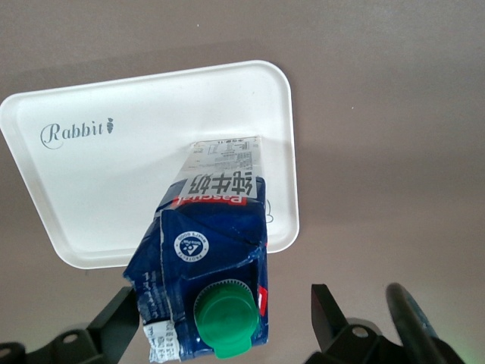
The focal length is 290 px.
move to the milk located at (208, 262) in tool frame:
0.007 m left, 0.023 m up, 0.017 m back
